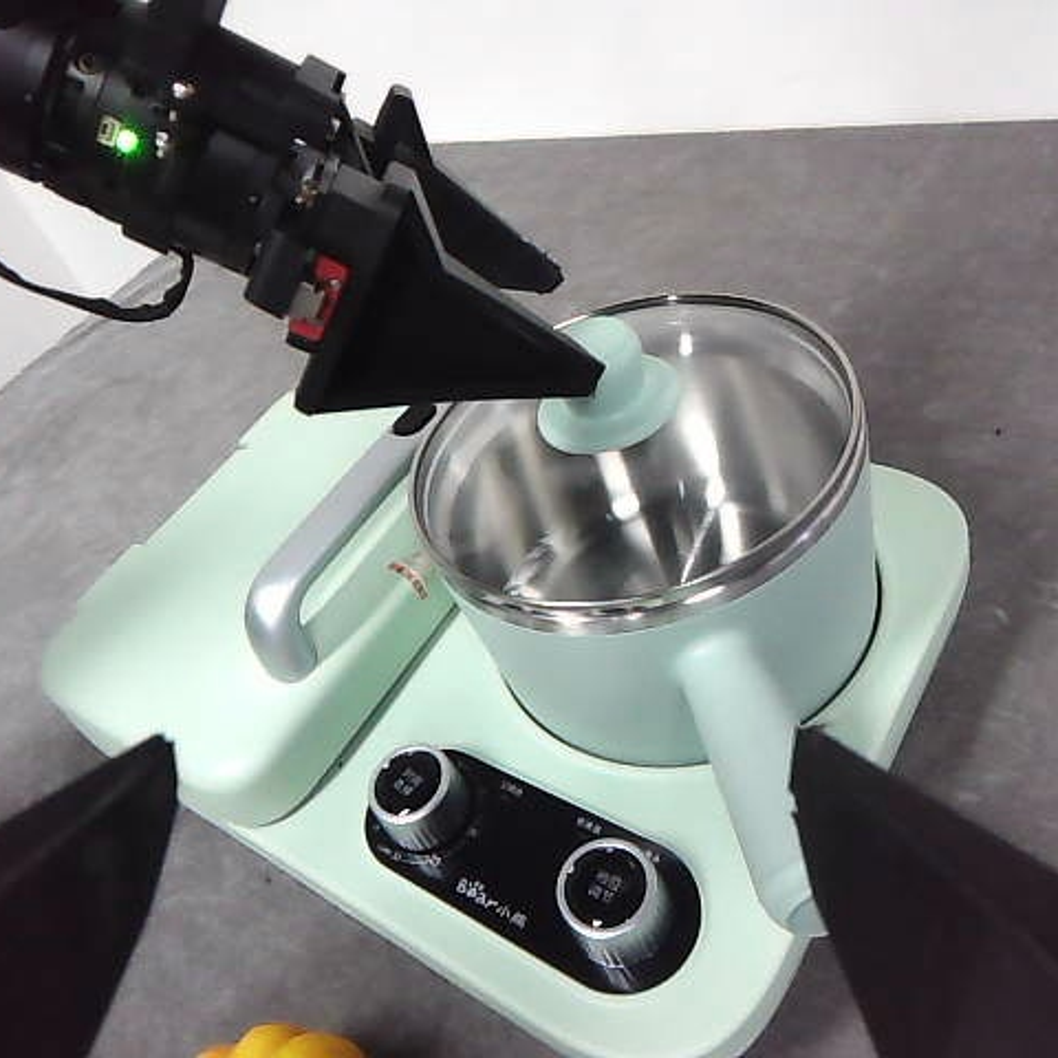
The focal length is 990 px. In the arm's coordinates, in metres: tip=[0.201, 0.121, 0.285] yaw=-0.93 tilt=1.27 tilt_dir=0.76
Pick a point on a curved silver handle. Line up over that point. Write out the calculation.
Curved silver handle: pixel (281, 640)
Going straight down, the gripper lands: below the image
Error right in the image ≈ -0.140 m
Error up in the image ≈ 0.194 m
Image right, in the arm's axes = (cos(yaw), sin(yaw)) = (cos(-0.93), sin(-0.93)) = (0.598, -0.802)
Image up, in the arm's axes = (-sin(yaw), cos(yaw)) = (0.802, 0.598)
Move = error right × image right + error up × image up = -0.140 × (0.598, -0.802) + 0.194 × (0.802, 0.598) = (0.072, 0.228) m
Target = tip + move = (0.201, 0.121) + (0.072, 0.228) = (0.273, 0.349) m
Length of the move = √(0.072² + 0.228²) = 0.239 m
Lined up before the move (within 0.02 m)? 0.239 ≥ 0.02, so no
